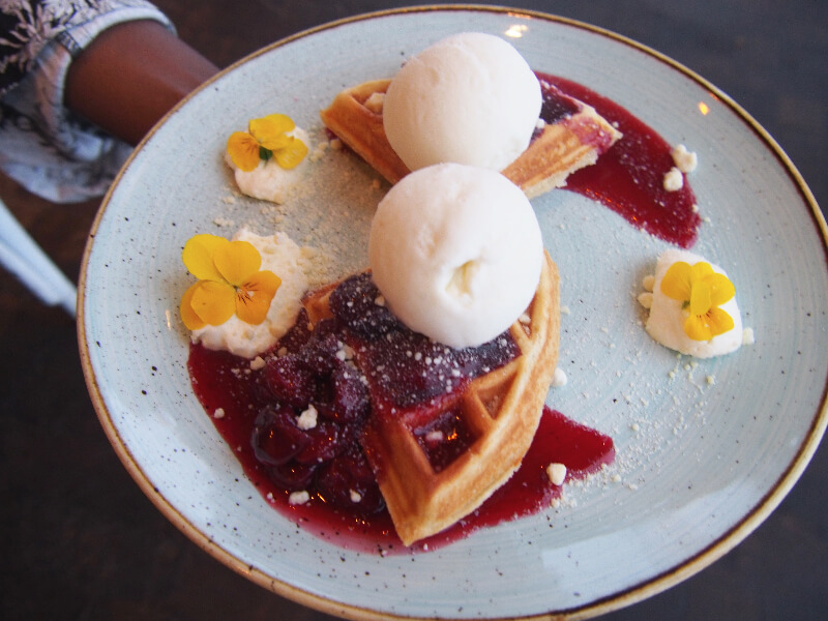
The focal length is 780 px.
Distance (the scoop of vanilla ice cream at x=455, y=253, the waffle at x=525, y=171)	2.8 inches
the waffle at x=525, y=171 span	4.0 inches
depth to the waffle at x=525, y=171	10.5 inches
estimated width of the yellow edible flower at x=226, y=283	1.3 inches
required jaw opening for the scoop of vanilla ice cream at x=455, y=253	2.0 inches
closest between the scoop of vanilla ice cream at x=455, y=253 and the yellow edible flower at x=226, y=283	The scoop of vanilla ice cream
